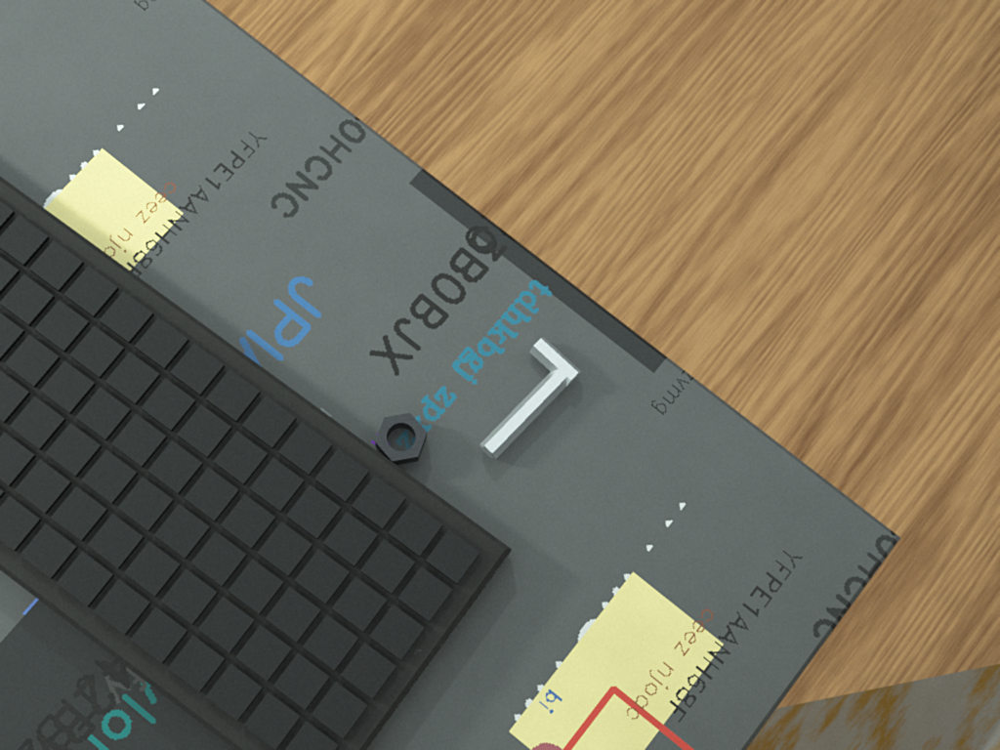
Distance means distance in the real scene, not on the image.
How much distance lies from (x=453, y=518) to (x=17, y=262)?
0.22 meters

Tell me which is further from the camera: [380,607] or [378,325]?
[378,325]

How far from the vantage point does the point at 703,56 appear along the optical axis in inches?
68.99

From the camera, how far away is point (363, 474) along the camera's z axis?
632mm

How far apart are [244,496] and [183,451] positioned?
0.105 ft

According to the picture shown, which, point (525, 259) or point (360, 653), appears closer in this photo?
point (360, 653)

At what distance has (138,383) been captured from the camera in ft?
2.09

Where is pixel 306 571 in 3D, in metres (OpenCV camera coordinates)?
(-0.079, 0.080, 0.621)

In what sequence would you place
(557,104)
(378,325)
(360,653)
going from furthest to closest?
(557,104) → (378,325) → (360,653)

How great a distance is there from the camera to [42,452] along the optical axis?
63.0 cm

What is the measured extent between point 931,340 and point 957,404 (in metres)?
0.08

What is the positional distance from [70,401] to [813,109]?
1271mm

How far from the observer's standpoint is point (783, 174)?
172.0 centimetres

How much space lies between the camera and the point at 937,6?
1785 mm

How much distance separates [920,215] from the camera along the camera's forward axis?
5.631 feet

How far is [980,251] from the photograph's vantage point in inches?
67.28

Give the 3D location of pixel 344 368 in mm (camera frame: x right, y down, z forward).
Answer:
(-67, -3, 661)
